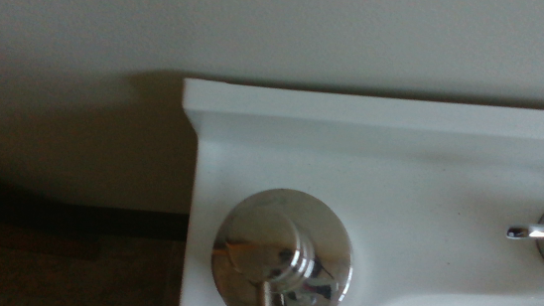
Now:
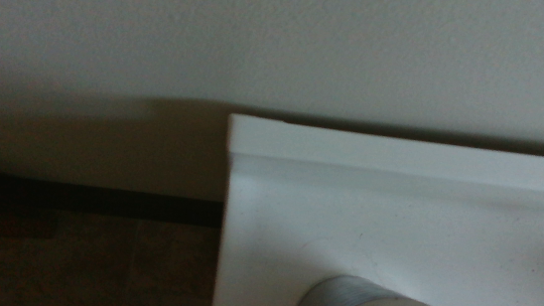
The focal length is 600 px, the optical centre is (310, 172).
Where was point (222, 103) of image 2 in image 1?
[184, 72]
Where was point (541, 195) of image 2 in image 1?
[445, 138]
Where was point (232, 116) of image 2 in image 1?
[185, 80]
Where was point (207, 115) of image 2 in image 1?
[176, 92]
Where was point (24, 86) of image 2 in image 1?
[31, 74]
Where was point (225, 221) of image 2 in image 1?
[195, 179]
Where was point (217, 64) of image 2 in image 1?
[155, 29]
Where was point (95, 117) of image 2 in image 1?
[96, 106]
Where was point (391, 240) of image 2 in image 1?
[335, 191]
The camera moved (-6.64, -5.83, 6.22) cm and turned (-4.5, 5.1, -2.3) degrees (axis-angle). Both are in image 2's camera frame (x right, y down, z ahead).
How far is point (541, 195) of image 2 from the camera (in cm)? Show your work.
In image 1: (445, 138)
Lens distortion: small
Corrected for the turn = (445, 138) rotated by (4.5, -5.1, 2.3) degrees = (393, 96)
Shift in x = 393 - 541 = -148 px
Pixels from centre = 393 - 310 = 83 px
Depth = (focal length · move right - pixels from centre · move ahead) / shift = (600 · (-6.64) - 83 · 6.22) / (-148) = (-3984 - 516.26) / (-148) = -4500.26 / (-148) = 30.4 cm
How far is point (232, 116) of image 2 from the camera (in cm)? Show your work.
In image 1: (185, 80)
Lens distortion: small
Corrected for the turn = (185, 80) rotated by (4.5, -5.1, 2.3) degrees = (131, 22)
Shift in x = 131 - 232 = -101 px
Pixels from centre = 131 - 310 = -179 px
Depth = (focal length · move right - pixels from centre · move ahead) / shift = (600 · (-6.64) - (-179) · 6.22) / (-101) = (-3984 - (-1113.38)) / (-101) = -2870.62 / (-101) = 28.4 cm
